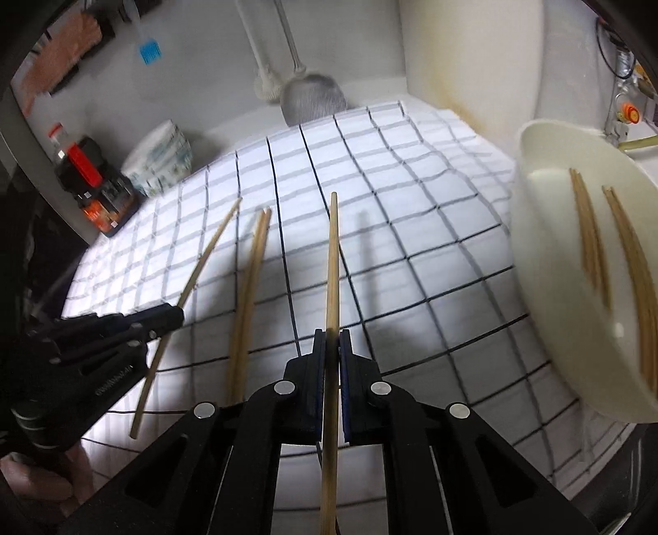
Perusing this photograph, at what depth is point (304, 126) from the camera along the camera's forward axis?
0.30m

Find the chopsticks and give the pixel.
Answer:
(635,268)

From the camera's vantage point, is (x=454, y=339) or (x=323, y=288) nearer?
(x=454, y=339)

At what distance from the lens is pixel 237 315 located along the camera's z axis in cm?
19.1

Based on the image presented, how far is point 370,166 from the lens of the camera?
254 mm

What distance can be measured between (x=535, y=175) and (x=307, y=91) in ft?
1.00

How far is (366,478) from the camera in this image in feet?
0.37

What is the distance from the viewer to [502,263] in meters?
0.16

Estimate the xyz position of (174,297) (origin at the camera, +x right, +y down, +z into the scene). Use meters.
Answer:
(-0.157, 0.018, 0.221)

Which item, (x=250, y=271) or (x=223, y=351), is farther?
(x=250, y=271)

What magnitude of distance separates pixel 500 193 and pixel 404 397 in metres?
0.23

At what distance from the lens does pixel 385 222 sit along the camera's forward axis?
0.21m

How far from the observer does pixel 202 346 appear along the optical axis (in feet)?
0.61

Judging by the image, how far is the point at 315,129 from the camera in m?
0.29

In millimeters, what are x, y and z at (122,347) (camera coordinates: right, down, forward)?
(-104, 34, 92)

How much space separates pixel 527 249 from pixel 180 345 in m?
0.28

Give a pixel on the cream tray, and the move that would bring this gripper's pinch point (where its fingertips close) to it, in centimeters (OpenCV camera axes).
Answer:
(547, 263), offset (11.6, -4.5, -3.1)

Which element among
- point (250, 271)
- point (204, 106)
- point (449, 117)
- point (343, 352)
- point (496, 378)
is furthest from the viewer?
point (204, 106)

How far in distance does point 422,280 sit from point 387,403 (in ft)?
0.40
